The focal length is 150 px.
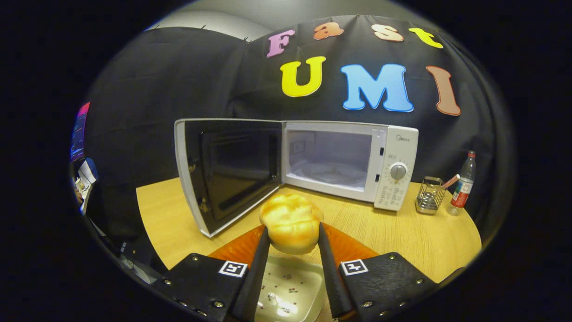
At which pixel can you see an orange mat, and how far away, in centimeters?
(241,247), 9.3 centimeters

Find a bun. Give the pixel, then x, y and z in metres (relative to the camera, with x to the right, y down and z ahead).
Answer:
[292,222], at (0.005, 0.063, 0.127)

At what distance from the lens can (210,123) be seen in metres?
0.212

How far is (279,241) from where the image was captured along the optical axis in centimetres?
11.6

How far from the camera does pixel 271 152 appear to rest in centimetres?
43.6

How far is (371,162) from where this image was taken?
349 millimetres

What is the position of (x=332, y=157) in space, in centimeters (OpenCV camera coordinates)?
(17.9, -1.4, 56.2)

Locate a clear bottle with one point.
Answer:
(463, 184)

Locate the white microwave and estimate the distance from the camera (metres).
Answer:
(394, 167), 0.283 metres

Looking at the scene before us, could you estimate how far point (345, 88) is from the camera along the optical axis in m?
0.616

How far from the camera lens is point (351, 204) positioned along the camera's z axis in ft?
1.263

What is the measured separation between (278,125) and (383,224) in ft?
1.341

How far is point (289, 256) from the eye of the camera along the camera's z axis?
205mm

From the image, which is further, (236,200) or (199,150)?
(236,200)

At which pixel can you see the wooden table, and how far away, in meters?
[410,234], 0.210 meters

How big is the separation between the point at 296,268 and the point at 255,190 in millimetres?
243

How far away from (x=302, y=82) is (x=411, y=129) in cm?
68.1

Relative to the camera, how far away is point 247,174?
34.2 cm

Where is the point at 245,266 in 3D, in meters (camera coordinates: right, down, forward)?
(-0.025, 0.068, 0.064)

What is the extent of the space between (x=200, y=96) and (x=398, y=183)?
1.164 m

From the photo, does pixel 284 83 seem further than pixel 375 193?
Yes

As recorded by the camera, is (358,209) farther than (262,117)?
No

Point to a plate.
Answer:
(290, 290)
